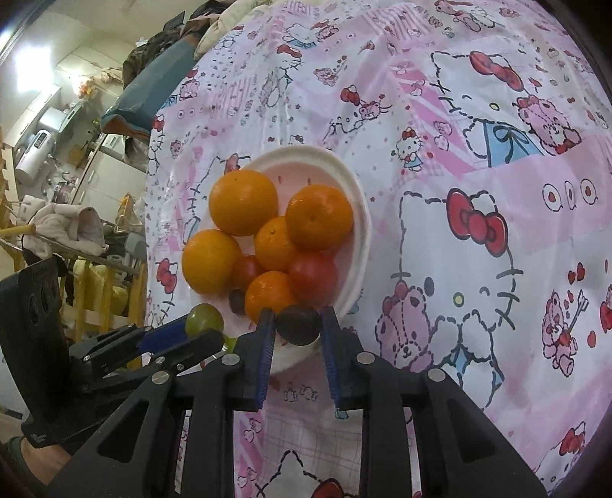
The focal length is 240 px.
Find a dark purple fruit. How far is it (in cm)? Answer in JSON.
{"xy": [297, 324], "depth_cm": 12.2}
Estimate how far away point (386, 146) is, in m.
0.160
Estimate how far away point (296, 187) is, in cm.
20.5
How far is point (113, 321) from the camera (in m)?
1.199
